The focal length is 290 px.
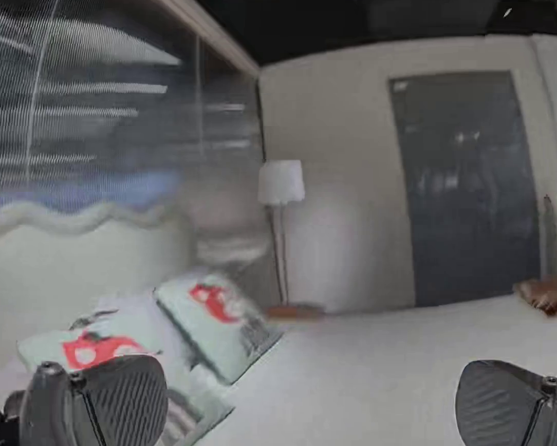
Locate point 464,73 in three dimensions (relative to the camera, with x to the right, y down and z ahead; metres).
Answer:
(1.900, -1.590, 2.384)

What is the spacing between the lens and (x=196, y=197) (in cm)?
182.3

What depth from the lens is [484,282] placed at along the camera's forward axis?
2.444 metres

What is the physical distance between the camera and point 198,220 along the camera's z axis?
182.1 centimetres

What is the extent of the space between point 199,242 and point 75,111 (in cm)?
104.9

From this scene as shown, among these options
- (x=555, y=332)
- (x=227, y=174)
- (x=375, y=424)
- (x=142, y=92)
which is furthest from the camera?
(x=227, y=174)

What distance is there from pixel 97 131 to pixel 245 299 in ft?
3.213

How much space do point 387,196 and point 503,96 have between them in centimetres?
172.5

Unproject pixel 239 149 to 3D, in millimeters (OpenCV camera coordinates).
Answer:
(-354, -645, 2524)

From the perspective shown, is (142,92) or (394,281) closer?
(142,92)

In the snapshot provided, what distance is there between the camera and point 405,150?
2.661 metres

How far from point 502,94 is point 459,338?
282.7cm

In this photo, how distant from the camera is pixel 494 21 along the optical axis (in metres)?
2.208

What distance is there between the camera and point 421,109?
257.6 cm

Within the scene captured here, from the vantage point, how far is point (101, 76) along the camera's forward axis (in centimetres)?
112.2

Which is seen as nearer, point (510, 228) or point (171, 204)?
point (171, 204)

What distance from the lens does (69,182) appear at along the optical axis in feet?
3.110

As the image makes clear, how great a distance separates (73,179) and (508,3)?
4.446 m

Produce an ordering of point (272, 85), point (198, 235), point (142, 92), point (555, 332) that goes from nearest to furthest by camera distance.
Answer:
point (555, 332) < point (142, 92) < point (198, 235) < point (272, 85)

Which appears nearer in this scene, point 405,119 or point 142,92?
point 142,92

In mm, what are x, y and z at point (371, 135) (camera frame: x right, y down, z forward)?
(919, -882, 2741)

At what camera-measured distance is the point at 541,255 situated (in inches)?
86.72

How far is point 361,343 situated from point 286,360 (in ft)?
0.933
